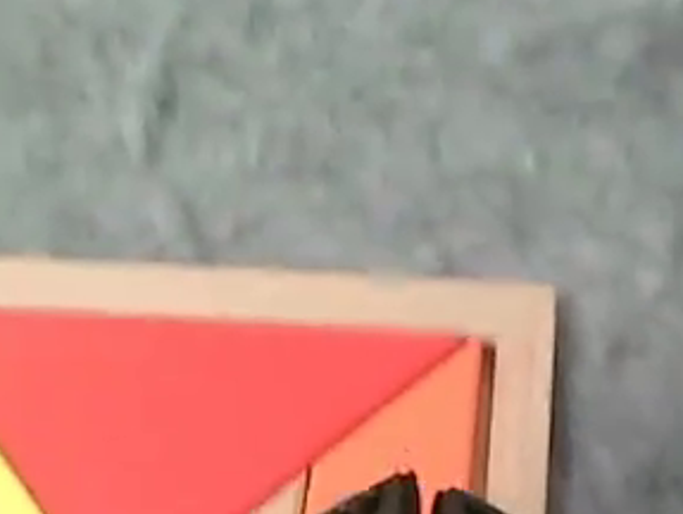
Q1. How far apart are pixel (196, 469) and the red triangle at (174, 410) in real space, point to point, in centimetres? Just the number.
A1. 1.1

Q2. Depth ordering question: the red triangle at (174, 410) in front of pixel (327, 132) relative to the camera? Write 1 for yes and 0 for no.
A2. 1

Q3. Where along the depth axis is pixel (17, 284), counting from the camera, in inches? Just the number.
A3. 7.8

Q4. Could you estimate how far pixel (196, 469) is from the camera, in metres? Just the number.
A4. 0.175

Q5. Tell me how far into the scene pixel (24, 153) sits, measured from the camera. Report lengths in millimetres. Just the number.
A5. 220

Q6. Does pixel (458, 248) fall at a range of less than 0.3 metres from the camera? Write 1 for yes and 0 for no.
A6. 1

